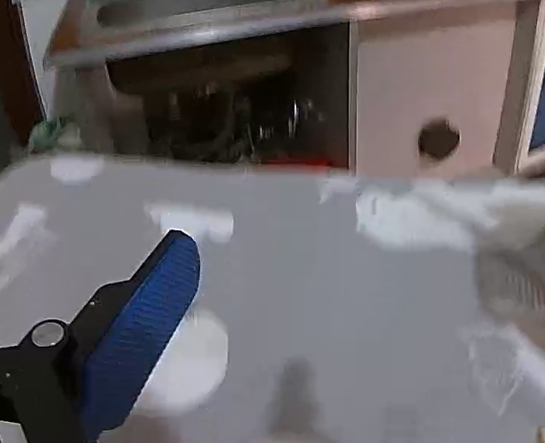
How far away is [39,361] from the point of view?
0.073 meters

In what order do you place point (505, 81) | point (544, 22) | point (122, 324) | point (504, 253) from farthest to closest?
point (505, 81)
point (544, 22)
point (504, 253)
point (122, 324)

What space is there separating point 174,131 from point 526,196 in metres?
1.224

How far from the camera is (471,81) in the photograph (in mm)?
1184

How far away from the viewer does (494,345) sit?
0.951 feet

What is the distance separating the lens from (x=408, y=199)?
0.402m

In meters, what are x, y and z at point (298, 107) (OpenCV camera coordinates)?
(0.070, -0.322, 1.335)

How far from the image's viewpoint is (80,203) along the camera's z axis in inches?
16.84

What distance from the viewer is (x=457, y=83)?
3.833 feet

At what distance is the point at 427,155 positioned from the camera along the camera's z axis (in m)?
1.287

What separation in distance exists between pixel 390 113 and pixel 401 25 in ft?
0.757

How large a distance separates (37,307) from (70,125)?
103.0 centimetres

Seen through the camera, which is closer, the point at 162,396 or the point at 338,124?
the point at 162,396

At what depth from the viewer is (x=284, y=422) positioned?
272 millimetres

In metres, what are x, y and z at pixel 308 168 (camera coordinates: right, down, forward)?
(0.097, -0.140, 1.270)

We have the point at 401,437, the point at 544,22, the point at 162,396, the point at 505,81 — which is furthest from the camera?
the point at 505,81

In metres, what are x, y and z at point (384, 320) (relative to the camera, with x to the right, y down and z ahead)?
(0.073, 0.070, 0.319)

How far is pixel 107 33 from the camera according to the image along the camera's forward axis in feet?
2.724

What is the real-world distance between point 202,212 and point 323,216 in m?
0.105

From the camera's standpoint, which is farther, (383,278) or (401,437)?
(383,278)

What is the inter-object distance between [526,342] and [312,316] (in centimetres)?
14.7

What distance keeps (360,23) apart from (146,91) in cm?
48.2

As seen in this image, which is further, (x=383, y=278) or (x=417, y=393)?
(x=383, y=278)
